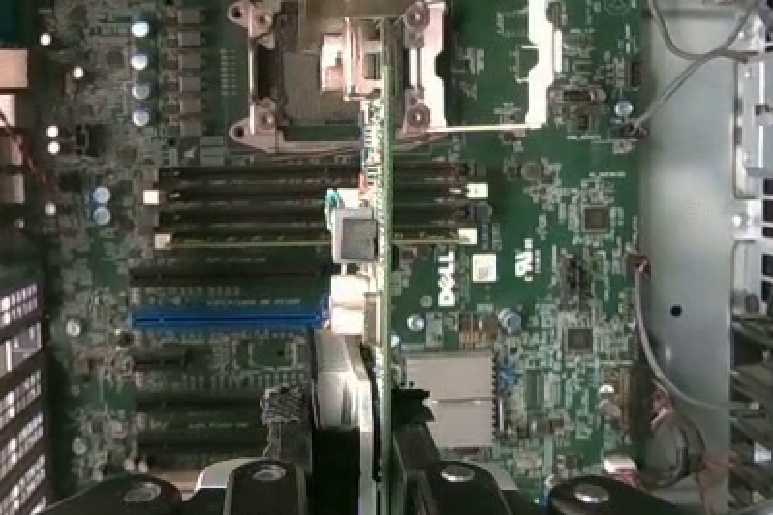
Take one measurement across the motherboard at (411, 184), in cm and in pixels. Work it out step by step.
Physical size: about 27.8 cm
Endpoints: (51, 184), (636, 184)
Size in the image = 636 - 51 = 585 px
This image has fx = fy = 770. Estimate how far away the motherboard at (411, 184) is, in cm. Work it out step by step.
Distance from the camera = focal length * physical size / size in the image = 770 * 27.8 / 585 = 36.6 cm
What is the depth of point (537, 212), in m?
0.364
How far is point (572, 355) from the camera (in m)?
0.368
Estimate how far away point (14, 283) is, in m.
0.331
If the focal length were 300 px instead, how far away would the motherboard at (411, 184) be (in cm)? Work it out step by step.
Distance from the camera = focal length * physical size / size in the image = 300 * 27.8 / 585 = 14.3 cm
